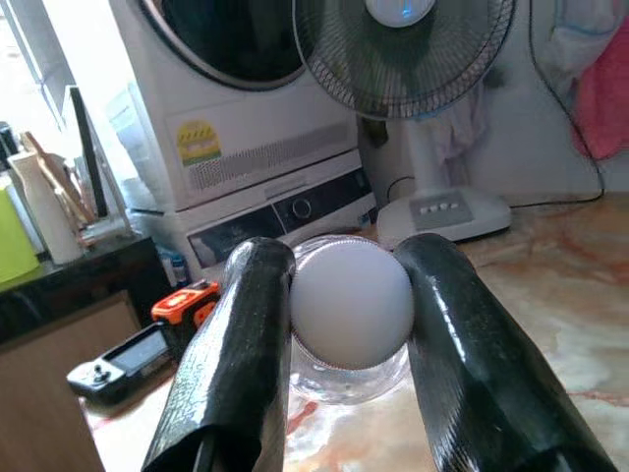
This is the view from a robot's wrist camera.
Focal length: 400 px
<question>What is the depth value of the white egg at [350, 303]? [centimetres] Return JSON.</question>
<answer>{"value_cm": 8.6}</answer>
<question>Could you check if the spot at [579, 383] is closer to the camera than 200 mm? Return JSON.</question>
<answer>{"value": false}</answer>
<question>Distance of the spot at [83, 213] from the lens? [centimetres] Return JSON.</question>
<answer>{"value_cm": 87.9}</answer>
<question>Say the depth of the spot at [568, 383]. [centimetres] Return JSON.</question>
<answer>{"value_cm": 33.9}</answer>
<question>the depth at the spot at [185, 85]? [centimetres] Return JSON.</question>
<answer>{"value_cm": 80.0}</answer>
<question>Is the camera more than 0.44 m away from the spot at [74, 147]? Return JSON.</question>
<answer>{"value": true}</answer>
